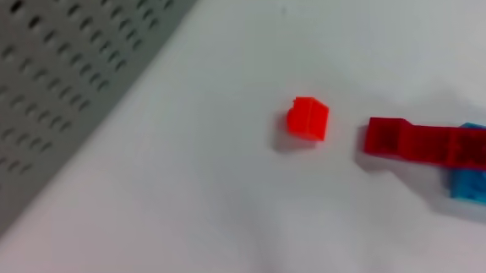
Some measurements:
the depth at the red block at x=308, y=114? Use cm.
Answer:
Depth: 21.7 centimeters.
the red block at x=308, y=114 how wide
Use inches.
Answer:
It measures about 0.7 inches.
